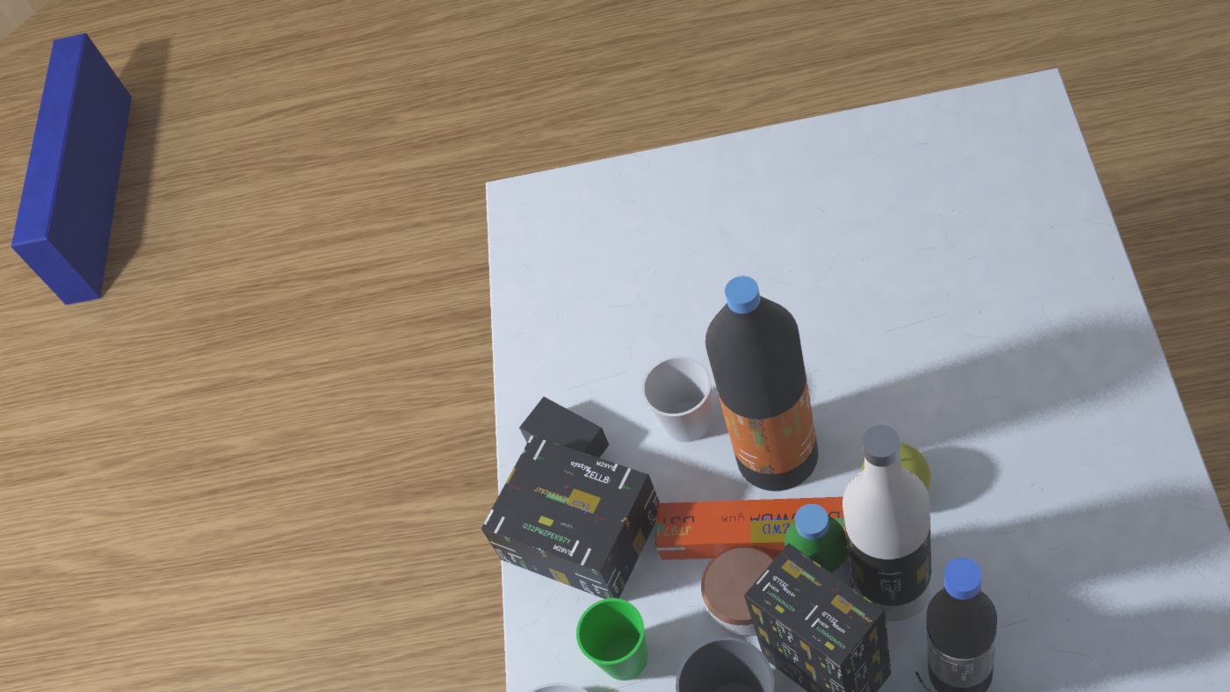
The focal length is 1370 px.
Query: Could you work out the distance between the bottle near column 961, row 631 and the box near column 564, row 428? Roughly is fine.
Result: 0.5 meters.
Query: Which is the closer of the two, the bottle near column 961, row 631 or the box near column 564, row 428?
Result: The bottle.
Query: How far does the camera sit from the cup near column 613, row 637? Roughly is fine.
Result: 1.4 meters.
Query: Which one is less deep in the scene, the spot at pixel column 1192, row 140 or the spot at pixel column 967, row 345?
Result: The spot at pixel column 967, row 345.
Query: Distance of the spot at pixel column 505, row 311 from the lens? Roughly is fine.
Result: 1.6 meters.
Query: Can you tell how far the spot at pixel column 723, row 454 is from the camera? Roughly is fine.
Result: 1.5 meters.
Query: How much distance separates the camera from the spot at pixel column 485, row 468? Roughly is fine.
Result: 2.3 meters.
